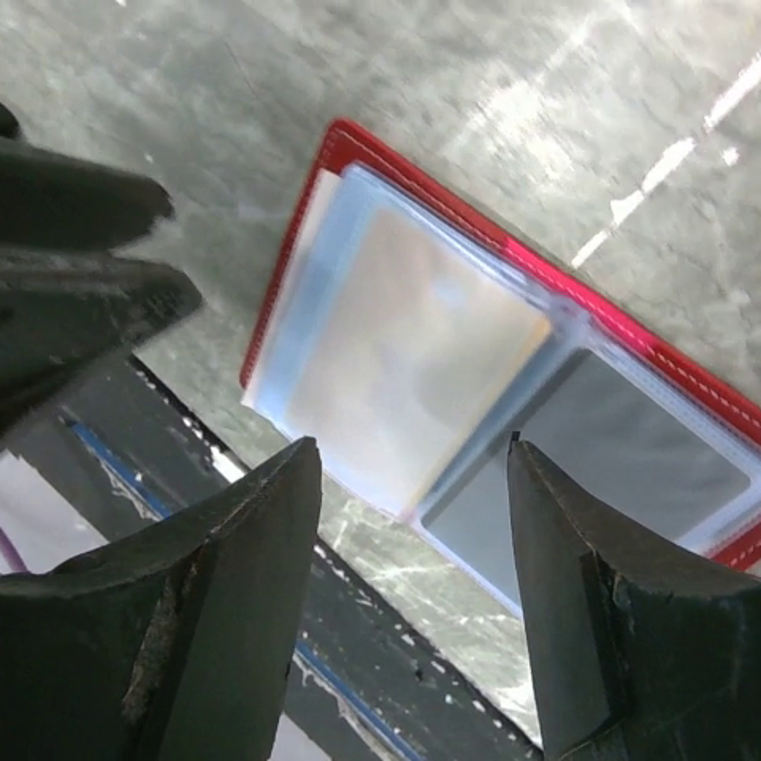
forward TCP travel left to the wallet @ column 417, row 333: 0.044 m
